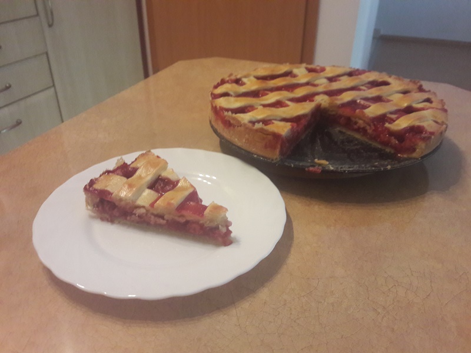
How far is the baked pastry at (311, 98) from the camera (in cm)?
44.3
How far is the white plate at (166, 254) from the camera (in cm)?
32.1
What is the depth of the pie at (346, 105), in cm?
44.3
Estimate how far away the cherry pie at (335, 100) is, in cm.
44.3
